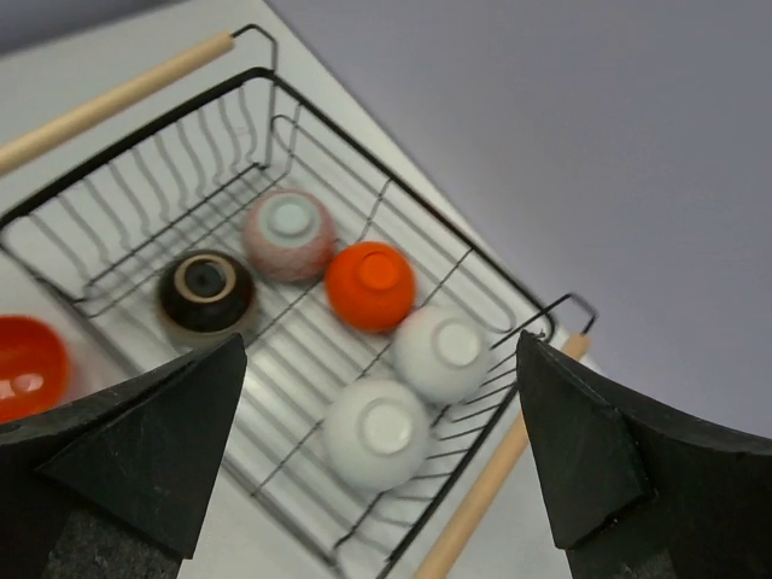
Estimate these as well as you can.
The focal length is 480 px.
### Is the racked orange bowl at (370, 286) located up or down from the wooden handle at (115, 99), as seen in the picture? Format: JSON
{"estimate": "down"}

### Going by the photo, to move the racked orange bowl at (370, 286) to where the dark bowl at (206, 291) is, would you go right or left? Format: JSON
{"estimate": "left"}

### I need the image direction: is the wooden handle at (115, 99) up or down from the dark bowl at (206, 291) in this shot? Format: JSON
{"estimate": "up"}

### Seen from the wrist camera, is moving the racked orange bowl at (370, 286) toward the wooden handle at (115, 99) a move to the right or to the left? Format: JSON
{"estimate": "left"}

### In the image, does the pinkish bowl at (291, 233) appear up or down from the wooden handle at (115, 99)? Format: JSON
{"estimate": "down"}

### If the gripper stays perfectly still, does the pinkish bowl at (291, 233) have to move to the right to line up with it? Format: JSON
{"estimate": true}

